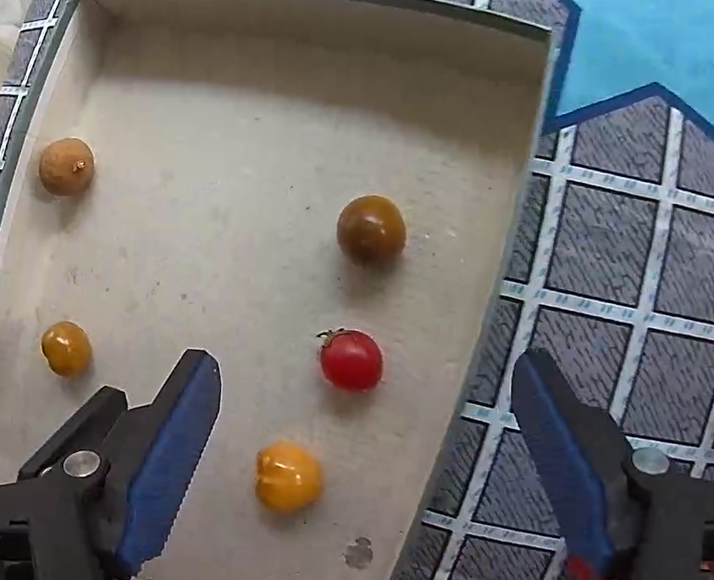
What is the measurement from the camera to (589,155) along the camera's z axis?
0.159 meters

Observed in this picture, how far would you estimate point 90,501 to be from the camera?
0.069 metres

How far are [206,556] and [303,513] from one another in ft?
0.174

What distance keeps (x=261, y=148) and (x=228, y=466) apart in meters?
0.122

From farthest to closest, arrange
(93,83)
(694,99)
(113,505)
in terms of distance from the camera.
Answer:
(93,83)
(694,99)
(113,505)

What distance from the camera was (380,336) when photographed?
175 mm

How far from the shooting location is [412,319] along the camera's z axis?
0.172 meters

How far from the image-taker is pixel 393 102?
0.571ft

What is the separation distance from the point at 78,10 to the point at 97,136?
61mm

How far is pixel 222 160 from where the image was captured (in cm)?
19.2

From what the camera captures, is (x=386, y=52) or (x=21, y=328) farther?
(x=21, y=328)

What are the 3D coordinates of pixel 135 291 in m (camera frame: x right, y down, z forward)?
(-0.091, 0.002, 0.201)

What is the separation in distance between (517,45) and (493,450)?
0.131m

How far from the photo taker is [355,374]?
16.1 centimetres

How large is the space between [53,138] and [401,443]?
0.199 metres

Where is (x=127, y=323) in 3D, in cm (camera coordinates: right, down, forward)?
(-9.5, 1.6, 20.2)

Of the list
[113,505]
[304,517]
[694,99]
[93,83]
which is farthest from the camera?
[93,83]

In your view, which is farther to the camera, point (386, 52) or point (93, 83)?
point (93, 83)

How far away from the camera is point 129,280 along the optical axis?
20.2cm

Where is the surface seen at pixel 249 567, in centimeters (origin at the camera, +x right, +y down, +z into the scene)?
(-4.3, 11.4, 18.8)

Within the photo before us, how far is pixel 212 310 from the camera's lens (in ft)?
0.627
